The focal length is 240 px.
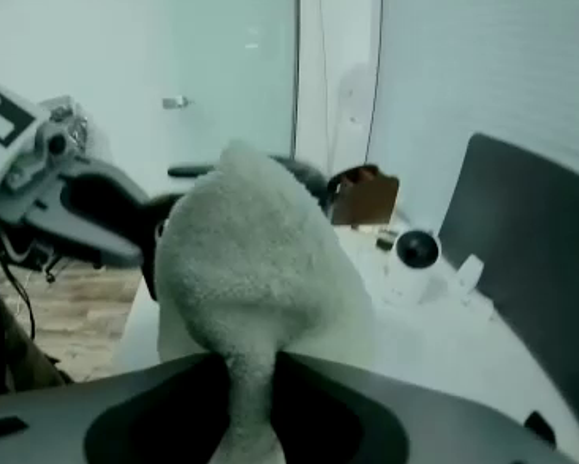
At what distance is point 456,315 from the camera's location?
1.113 ft

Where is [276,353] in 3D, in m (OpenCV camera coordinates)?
(-0.005, 0.052, 0.095)

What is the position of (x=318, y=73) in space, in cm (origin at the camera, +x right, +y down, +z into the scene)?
(25.3, -119.4, 164.6)

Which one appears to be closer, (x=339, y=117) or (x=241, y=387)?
(x=241, y=387)

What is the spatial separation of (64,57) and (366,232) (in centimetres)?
231.7

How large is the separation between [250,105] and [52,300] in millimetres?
1952

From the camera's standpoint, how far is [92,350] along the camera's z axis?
919mm

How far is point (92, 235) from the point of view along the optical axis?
0.451 feet

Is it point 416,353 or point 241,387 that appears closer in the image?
point 241,387

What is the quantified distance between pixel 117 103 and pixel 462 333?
84.51 inches

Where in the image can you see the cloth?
[241, 277]

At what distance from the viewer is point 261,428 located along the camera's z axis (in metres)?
0.09

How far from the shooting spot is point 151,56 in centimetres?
125.5

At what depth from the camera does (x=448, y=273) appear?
1.400ft

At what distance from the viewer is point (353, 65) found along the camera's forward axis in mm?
1565

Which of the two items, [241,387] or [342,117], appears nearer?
[241,387]

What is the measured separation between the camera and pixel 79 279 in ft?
4.30

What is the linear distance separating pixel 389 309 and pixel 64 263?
88.08 inches
